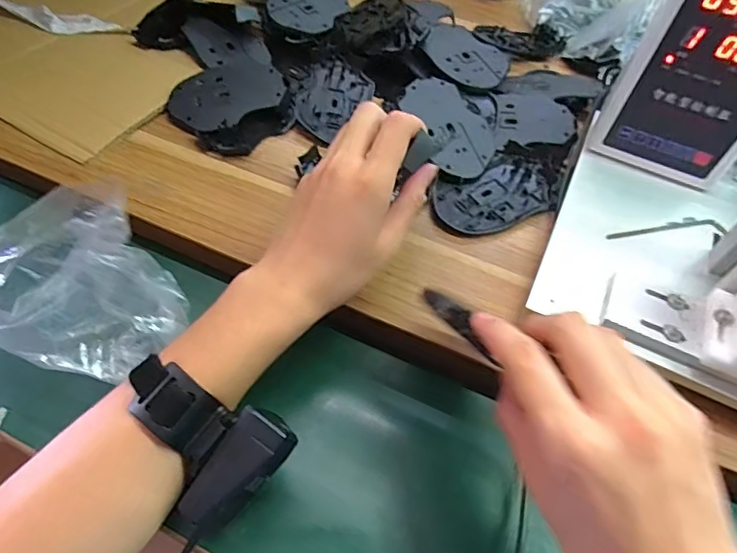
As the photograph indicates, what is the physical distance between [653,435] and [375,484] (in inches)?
7.23

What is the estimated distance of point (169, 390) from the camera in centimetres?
28.7

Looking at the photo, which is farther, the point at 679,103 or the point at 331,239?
the point at 679,103

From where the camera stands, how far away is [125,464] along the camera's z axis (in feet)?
0.92

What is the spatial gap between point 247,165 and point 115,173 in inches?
4.54

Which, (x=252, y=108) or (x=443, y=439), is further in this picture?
(x=252, y=108)

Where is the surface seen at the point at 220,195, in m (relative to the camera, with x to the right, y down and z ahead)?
(-0.130, -0.071, 0.447)

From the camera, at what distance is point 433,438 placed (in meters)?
0.37

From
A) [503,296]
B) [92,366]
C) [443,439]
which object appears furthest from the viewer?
[503,296]

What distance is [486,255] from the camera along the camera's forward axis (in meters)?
0.43

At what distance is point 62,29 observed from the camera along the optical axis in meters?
0.55

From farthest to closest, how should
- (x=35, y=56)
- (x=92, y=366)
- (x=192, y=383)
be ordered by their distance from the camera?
1. (x=35, y=56)
2. (x=92, y=366)
3. (x=192, y=383)

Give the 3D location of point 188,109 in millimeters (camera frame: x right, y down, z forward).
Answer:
(-173, -160, 487)

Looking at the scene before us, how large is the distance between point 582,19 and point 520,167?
311 millimetres

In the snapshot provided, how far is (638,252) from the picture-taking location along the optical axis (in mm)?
420

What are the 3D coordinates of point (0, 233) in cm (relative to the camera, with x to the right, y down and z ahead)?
(-23.0, -2.7, 30.8)

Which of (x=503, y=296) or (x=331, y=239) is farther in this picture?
(x=503, y=296)

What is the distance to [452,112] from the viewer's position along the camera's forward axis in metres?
0.50

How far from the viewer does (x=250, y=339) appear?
30.6cm

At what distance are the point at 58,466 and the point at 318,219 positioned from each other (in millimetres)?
203

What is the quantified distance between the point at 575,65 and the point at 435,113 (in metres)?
0.25

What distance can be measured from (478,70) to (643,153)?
17.8cm

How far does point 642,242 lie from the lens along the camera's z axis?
0.43 meters
